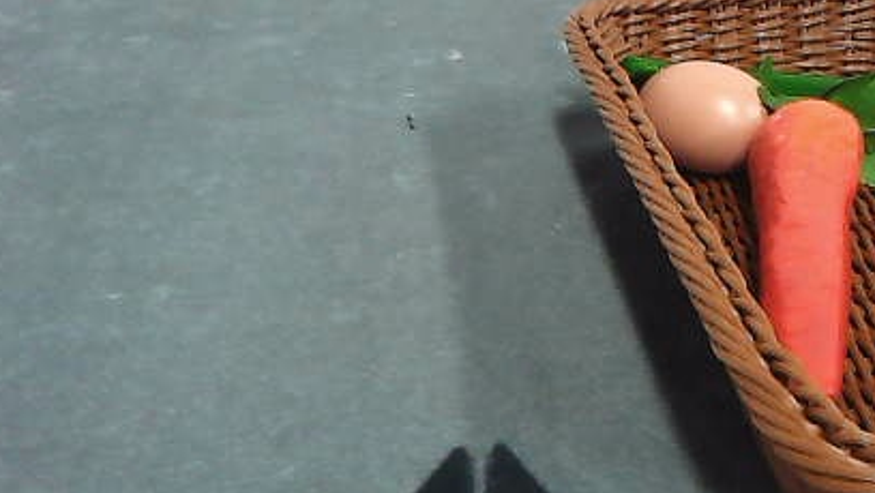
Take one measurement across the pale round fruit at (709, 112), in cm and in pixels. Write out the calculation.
Real span ≈ 4.6 cm
Opposite edges: (685, 63), (737, 167)
Apparent span = sqrt((737 - 685)^2 + (167 - 63)^2) = 116 px
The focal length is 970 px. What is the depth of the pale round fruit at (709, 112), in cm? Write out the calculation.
Distance from the camera = focal length * real span / apparent span = 970 * 4.6 / 116 = 38.5 cm
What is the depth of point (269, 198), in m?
0.421
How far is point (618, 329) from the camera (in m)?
0.337
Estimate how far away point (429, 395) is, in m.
0.313
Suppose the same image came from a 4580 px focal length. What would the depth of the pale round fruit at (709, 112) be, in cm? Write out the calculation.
Distance from the camera = focal length * real span / apparent span = 4580 * 4.6 / 116 = 181.6 cm
